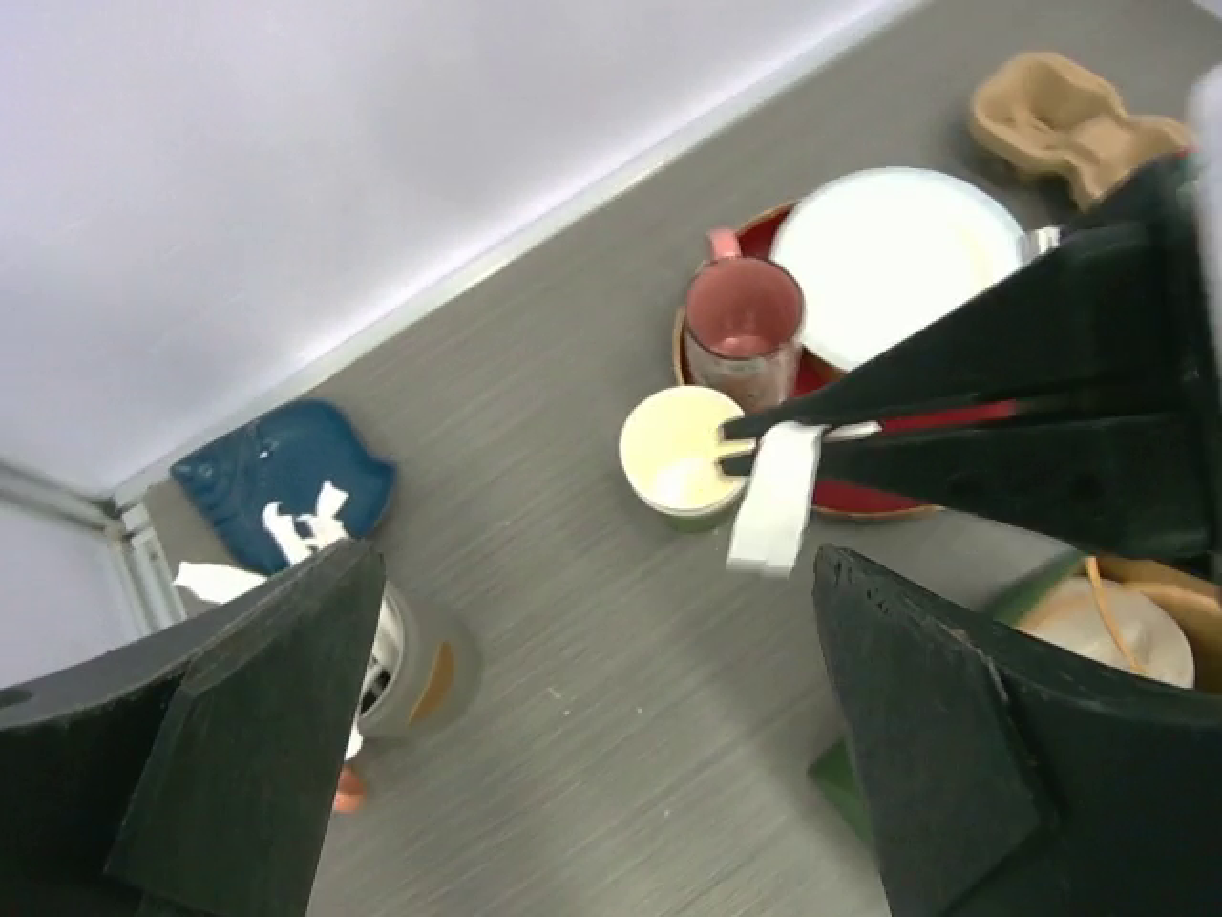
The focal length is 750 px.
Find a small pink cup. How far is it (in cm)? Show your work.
Position in the image: (745, 300)
Endpoints: (686, 315), (800, 325)
Apparent size = √((800 − 686)² + (325 − 315)²) = 114 px
Physical size ≈ 8.0 cm
Distance from the camera = focal length × physical size / apparent size = 750 × 8.0 / 114 = 52.6 cm
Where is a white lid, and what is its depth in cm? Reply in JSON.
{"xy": [888, 249], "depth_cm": 64.7}
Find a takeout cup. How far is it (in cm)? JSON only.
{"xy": [673, 447], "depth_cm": 50.2}
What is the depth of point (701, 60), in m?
0.711
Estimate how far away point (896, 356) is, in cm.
16.2
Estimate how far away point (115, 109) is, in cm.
47.6
